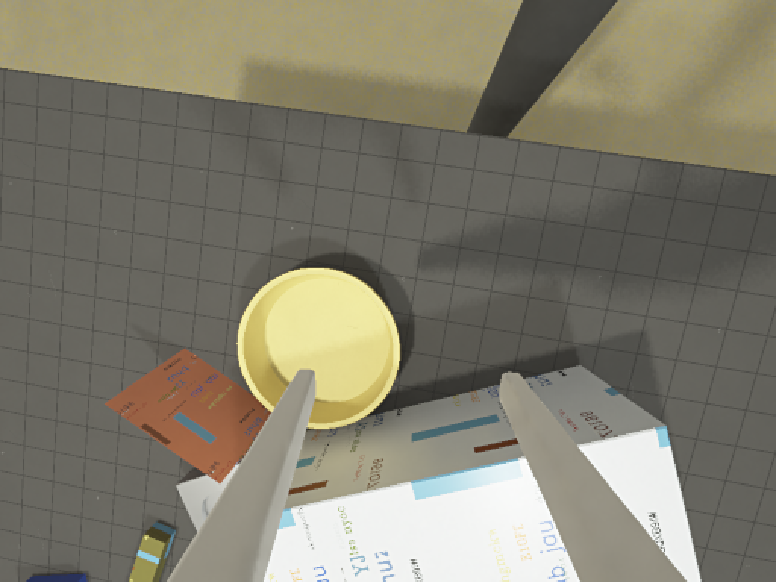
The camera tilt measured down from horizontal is 82°.
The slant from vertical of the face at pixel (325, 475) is 0°.
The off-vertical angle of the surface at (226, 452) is 20°.
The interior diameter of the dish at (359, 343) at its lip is 101 mm.
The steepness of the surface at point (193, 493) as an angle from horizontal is 0°.
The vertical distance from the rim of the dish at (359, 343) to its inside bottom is 24 mm.
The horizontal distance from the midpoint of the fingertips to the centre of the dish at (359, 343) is 64 mm.
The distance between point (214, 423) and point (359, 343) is 111 mm.
